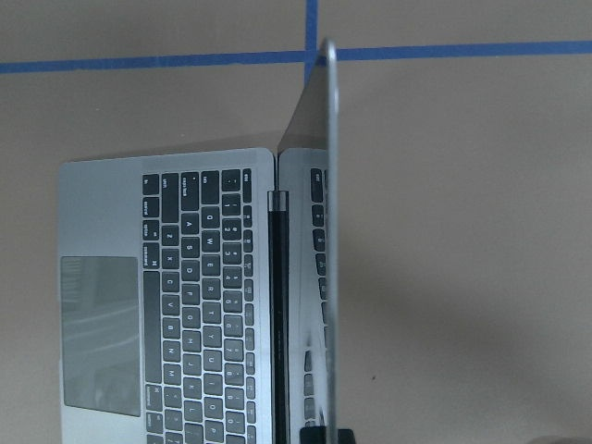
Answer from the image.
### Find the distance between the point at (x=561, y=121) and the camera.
roughly 33.2 cm

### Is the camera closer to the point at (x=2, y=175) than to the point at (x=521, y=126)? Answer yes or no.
no

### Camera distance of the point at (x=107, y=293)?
roughly 38.7 cm

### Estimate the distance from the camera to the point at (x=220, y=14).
roughly 37.6 cm

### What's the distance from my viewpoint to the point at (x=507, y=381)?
roughly 34.2 cm

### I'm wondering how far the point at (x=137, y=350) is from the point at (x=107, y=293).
roughly 5.7 cm

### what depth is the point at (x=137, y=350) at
roughly 38.2 cm

